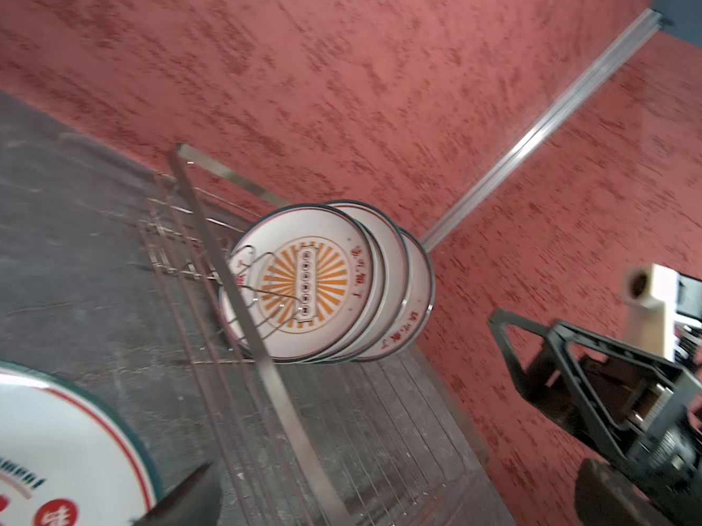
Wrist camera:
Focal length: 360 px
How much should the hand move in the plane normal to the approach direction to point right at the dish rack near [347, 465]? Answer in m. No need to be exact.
0.06 m left / 0.28 m down

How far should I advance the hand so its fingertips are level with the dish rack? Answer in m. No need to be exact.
0.22 m

